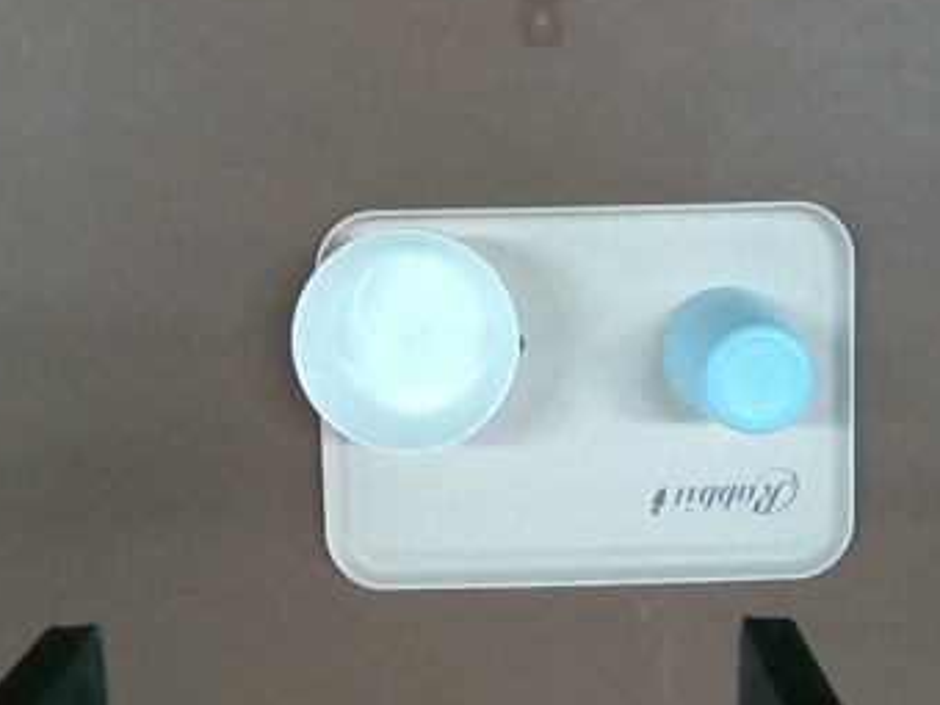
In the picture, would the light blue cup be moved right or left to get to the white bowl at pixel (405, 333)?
Left.
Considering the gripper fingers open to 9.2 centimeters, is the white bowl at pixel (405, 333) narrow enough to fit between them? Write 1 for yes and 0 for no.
0
